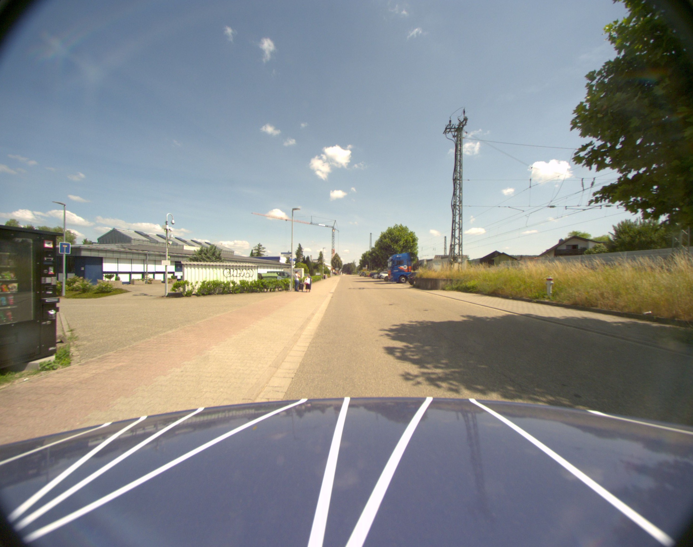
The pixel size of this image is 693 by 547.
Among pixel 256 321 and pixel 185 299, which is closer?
pixel 256 321

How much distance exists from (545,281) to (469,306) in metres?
4.28

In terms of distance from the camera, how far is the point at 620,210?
629cm

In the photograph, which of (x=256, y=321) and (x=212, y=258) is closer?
(x=256, y=321)

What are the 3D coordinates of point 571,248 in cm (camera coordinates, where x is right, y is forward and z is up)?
(4886, 5312, 609)

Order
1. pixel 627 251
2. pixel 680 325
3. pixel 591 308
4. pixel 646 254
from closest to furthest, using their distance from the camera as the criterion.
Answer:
pixel 680 325, pixel 591 308, pixel 646 254, pixel 627 251

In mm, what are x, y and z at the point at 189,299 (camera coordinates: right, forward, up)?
(-9712, 14949, -1429)

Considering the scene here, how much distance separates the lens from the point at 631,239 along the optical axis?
28098 mm

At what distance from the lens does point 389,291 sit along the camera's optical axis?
2140 centimetres

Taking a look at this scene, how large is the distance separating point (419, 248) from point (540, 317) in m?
31.6

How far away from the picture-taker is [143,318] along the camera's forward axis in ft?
27.1

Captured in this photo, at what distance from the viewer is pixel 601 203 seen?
241 inches

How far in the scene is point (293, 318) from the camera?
8672mm

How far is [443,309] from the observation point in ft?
36.2

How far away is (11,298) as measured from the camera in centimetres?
351

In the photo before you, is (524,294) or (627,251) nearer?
(524,294)

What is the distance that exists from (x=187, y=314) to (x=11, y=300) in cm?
592

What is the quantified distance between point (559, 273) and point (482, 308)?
4733 millimetres

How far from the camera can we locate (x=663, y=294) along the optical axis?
6990 mm

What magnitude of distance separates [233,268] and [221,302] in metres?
4.48

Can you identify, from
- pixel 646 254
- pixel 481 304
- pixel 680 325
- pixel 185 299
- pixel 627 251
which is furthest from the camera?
pixel 627 251

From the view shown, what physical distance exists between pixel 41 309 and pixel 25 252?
835 mm

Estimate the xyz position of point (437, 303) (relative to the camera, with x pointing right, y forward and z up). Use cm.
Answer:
(479, 1301, -143)
